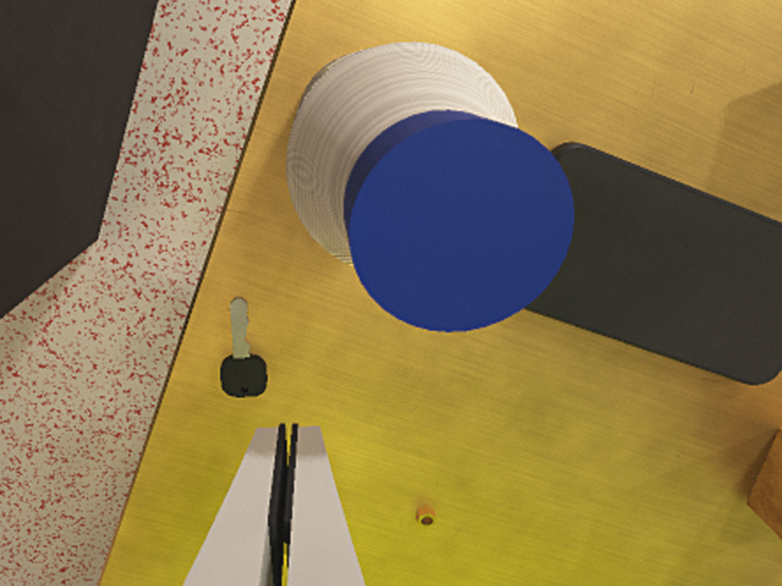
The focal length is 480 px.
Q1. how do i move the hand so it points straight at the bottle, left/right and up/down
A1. Right by 21 mm, then up by 71 mm.

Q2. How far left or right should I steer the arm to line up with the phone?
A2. Right by 170 mm.

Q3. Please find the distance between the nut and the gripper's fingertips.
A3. Roughly 196 mm.

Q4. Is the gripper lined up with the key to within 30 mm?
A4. No.

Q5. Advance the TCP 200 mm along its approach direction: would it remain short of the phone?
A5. No.

